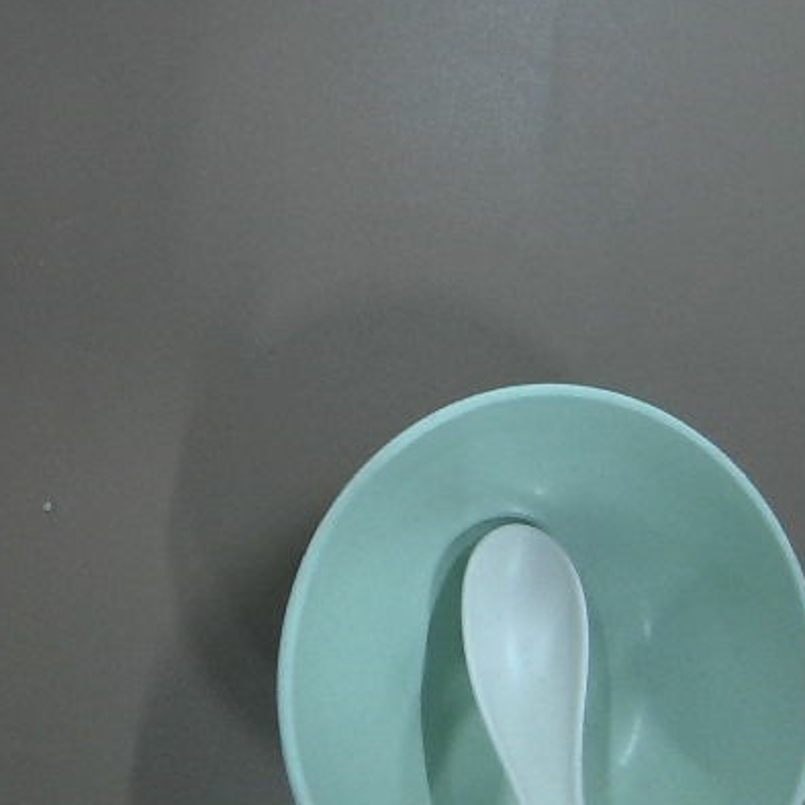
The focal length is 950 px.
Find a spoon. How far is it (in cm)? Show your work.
Pixel: (522, 605)
Edges: (466, 664), (587, 664)
Size in pixels = 587 - 466 = 121 px
Real size ≈ 3.4 cm
Depth = focal length * real size / size in pixels = 950 * 3.4 / 121 = 26.7 cm
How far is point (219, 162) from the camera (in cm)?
27.8
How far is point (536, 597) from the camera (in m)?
0.26
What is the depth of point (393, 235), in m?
0.29
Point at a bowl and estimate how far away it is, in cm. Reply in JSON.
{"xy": [707, 660], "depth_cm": 25.0}
